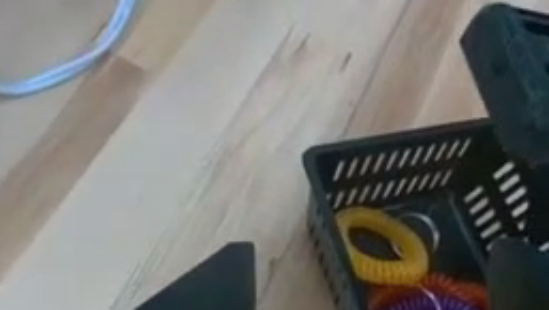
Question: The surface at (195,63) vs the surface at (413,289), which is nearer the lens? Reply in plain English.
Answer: The surface at (413,289), I think.

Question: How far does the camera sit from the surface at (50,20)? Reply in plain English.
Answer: 36.3 cm, roughly.

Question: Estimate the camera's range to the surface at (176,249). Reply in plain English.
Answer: Looks like 31.8 cm.

